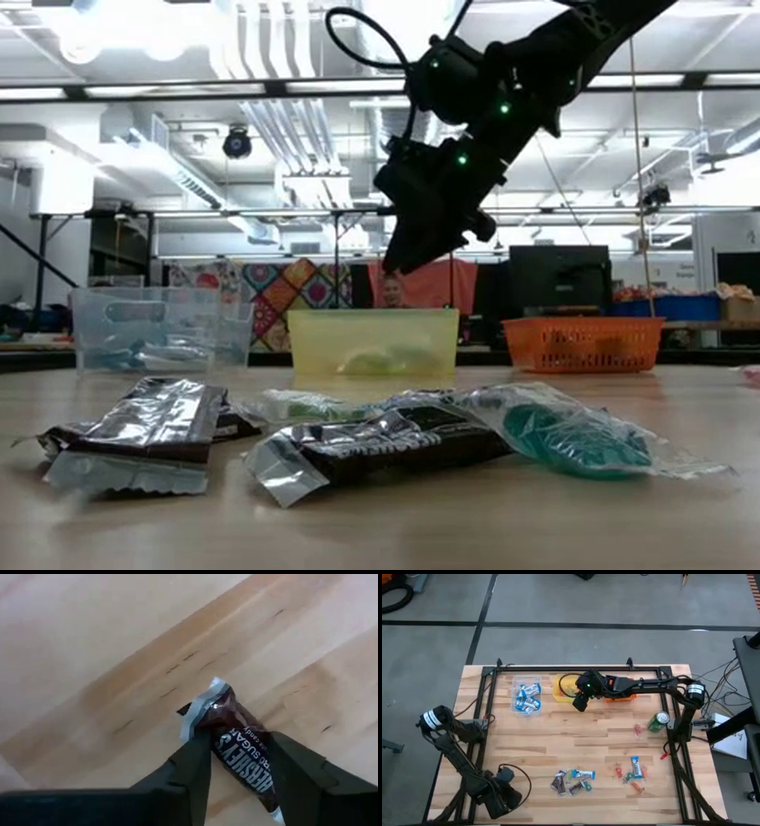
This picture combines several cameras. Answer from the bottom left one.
What is the separation between the fingertips and the dark brown candy bar @ <238, 755>? (Unit: centimetres) Number only.
1.6
